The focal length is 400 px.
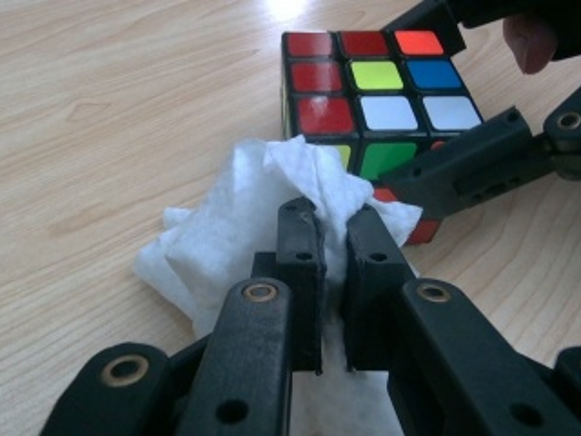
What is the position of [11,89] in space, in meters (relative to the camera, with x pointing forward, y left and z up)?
(0.186, 0.133, 0.061)

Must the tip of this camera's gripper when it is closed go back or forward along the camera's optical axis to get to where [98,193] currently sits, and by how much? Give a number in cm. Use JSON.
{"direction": "forward", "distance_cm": 4.2}

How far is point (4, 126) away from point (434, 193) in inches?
7.09

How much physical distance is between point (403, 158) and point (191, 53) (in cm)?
15.9

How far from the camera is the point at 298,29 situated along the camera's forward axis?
0.25 metres

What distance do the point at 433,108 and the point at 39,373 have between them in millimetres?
139

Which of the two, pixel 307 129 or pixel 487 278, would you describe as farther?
pixel 487 278

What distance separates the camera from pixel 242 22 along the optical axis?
250 mm

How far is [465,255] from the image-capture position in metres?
0.16

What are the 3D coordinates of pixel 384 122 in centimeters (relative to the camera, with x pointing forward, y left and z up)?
(10.9, -2.6, 2.6)

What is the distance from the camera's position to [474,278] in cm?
15.4

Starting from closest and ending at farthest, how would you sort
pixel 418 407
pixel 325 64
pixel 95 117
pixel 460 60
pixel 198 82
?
1. pixel 418 407
2. pixel 325 64
3. pixel 95 117
4. pixel 198 82
5. pixel 460 60

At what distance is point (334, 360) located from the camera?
3.39 inches

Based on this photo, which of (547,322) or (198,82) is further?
(198,82)

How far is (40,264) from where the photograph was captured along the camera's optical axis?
134mm

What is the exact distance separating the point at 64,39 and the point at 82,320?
171 mm

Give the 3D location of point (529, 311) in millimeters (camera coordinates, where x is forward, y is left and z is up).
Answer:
(148, -90, -35)

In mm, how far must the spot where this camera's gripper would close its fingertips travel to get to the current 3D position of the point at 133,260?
70

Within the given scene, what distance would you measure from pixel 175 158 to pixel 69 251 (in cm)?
5.8

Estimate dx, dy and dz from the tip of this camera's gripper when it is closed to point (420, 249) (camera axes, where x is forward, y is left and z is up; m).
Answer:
(0.045, -0.044, -0.005)

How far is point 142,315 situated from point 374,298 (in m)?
0.09

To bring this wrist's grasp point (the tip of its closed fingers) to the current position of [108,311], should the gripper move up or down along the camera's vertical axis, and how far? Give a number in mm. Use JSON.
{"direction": "down", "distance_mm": 23}

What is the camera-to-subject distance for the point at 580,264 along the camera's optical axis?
0.543ft

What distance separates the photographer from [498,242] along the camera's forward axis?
167 mm

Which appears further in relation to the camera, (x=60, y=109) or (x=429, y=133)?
(x=60, y=109)

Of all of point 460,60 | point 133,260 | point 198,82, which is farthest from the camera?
point 460,60

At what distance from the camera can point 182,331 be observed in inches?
4.90
